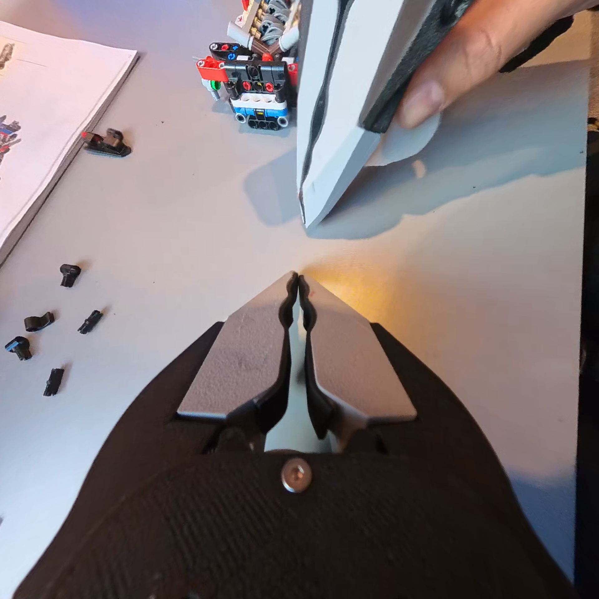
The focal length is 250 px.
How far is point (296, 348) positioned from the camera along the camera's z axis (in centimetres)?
14.6

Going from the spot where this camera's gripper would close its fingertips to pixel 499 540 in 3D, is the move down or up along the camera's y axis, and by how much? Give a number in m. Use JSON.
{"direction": "down", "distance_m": 0.056}

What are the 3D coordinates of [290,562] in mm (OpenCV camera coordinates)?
(-1, 42, 40)

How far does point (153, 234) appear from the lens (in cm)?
17.6

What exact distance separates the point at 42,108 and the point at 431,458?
36.2cm

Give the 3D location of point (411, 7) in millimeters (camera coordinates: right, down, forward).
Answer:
(33, -85, 73)

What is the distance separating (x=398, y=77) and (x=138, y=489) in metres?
0.132

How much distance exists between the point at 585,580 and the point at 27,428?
0.962 feet

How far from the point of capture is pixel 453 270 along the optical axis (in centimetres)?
14.5

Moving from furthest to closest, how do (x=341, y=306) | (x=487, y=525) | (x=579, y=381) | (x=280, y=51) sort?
1. (x=280, y=51)
2. (x=579, y=381)
3. (x=341, y=306)
4. (x=487, y=525)

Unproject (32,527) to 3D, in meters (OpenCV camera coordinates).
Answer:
(-0.148, 0.127, 0.140)

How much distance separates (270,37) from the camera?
16.3cm

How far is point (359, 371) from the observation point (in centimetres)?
7.6

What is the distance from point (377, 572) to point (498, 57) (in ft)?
0.497

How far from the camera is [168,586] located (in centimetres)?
3.8

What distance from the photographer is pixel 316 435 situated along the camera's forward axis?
13.3 centimetres

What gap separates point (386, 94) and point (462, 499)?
0.116 meters

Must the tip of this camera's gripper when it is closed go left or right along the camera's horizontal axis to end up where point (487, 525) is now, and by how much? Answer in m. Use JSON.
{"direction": "right", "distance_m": 0.033}

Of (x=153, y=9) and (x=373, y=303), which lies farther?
(x=153, y=9)

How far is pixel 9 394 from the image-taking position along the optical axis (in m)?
0.160

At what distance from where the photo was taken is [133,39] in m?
0.229

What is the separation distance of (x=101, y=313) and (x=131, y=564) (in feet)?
0.540

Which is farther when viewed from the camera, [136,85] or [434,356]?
[136,85]

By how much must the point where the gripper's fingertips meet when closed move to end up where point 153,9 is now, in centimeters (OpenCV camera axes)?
(-13.7, -25.7, 8.3)

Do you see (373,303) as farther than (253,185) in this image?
No

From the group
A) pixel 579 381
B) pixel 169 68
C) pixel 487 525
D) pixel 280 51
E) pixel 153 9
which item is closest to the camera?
pixel 487 525

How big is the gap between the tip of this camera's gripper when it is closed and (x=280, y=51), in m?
0.148
